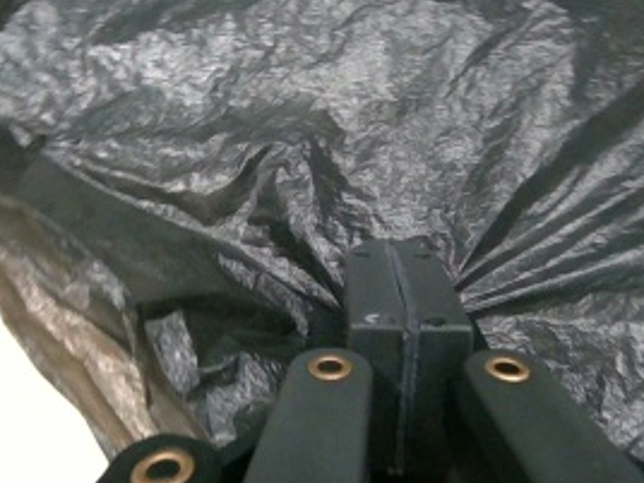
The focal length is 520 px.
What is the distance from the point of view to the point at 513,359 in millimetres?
72

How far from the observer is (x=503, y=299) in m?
0.120

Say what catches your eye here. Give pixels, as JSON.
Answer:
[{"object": "bag", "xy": [366, 111]}]

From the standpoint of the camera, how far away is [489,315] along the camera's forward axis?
11.9cm

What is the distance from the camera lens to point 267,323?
121 mm

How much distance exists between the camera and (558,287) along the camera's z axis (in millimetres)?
123
